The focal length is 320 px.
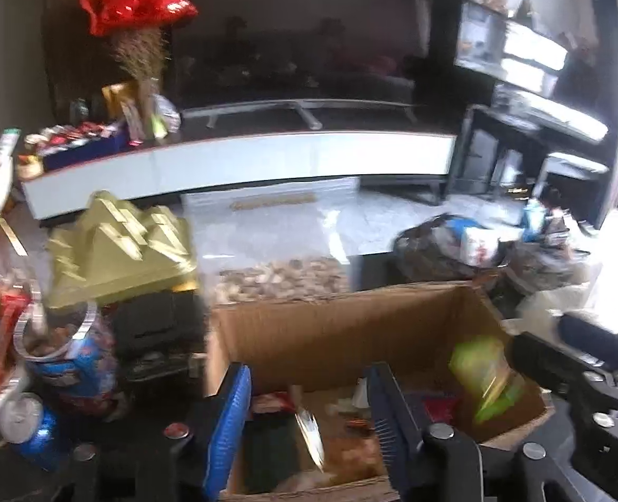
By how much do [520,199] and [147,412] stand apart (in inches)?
87.35

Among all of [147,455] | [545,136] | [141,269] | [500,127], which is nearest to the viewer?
[147,455]

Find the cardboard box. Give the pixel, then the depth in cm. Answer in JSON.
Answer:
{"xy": [339, 320], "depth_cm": 27.0}

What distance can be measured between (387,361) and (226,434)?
0.269 meters

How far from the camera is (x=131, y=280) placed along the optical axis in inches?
13.01

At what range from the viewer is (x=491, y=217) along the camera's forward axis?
1.558 m

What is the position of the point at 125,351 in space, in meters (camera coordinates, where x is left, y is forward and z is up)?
(0.188, 0.279, -0.097)

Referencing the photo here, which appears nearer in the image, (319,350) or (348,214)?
(319,350)

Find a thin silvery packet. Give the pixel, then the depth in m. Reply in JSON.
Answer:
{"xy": [309, 430], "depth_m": 0.292}

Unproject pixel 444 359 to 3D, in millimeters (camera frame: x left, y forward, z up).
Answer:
(-148, 317, -115)

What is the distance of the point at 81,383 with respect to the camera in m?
0.231

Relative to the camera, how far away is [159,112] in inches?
46.04

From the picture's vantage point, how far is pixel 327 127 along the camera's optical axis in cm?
125.6

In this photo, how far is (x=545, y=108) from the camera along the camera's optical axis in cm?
118.4

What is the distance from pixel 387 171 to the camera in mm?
1398

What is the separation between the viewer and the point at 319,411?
311mm

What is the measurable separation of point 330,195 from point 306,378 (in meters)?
0.209

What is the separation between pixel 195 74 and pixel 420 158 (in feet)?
3.523
